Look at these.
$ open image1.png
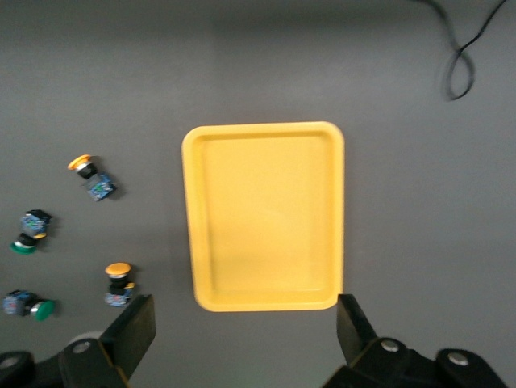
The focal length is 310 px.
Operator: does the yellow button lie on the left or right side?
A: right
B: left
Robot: B
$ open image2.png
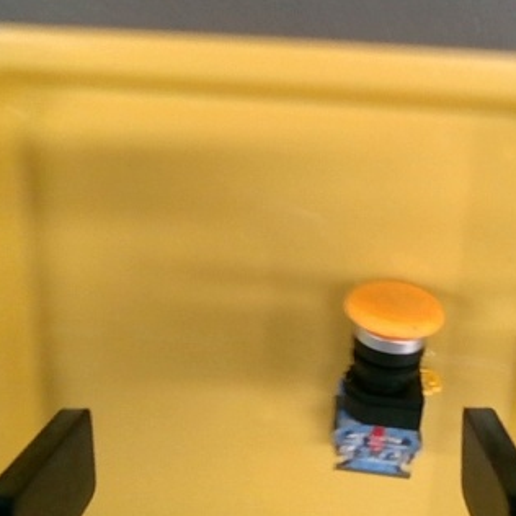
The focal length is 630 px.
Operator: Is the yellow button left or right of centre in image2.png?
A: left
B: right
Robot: B
